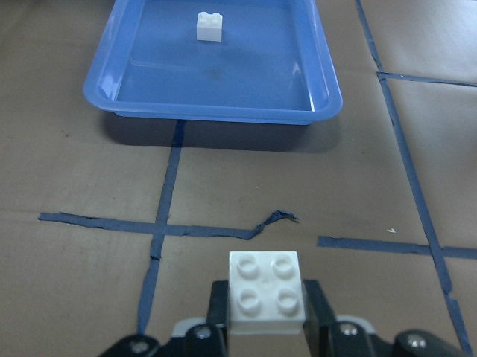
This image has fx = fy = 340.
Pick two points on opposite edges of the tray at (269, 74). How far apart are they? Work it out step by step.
Physical size ≈ 27.8 cm
Opposite edges: (92, 62), (332, 62)
Apparent size = 332 − 92 = 240 px
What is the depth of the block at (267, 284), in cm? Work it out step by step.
Physical size ≈ 3.5 cm
Opposite edges: (267, 251), (267, 333)
Apparent size = 333 − 251 = 82 px
Distance = focal length × physical size ÷ apparent size = 340 × 3.5 ÷ 82 = 14.5 cm
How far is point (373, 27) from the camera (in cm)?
54.2
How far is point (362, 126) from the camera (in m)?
0.40
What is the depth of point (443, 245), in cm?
31.5
